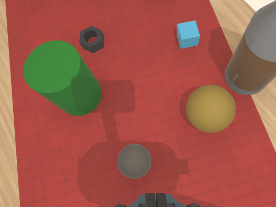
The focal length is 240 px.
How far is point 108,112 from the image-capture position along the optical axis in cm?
32.7

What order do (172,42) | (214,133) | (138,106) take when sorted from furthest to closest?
1. (172,42)
2. (138,106)
3. (214,133)

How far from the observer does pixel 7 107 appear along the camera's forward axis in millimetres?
348

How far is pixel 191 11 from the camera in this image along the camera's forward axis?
363mm

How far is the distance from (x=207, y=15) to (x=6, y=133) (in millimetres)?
335

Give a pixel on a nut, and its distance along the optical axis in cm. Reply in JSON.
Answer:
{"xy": [90, 34], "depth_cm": 36.2}

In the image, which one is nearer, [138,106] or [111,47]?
[138,106]

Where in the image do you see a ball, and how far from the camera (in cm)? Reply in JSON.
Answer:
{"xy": [210, 108], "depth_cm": 25.6}

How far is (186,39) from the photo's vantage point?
0.322 meters

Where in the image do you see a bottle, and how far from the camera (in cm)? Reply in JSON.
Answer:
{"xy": [272, 39], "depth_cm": 20.7}

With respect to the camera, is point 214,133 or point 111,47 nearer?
point 214,133

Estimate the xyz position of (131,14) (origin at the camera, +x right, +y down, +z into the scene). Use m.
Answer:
(-0.010, -0.138, 0.373)

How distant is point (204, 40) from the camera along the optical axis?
0.345 meters

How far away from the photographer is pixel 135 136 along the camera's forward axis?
313 millimetres

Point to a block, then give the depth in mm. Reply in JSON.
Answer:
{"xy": [187, 34], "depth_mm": 322}

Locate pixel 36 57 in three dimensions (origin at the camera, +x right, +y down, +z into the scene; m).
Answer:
(-0.110, -0.050, 0.262)

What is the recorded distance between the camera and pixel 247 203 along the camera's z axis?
273mm

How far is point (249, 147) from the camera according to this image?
292mm

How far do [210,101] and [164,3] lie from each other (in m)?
0.197

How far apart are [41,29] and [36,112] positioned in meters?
0.139

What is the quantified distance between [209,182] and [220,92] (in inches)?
4.28

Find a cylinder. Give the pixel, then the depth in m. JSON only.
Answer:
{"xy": [62, 77], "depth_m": 0.250}
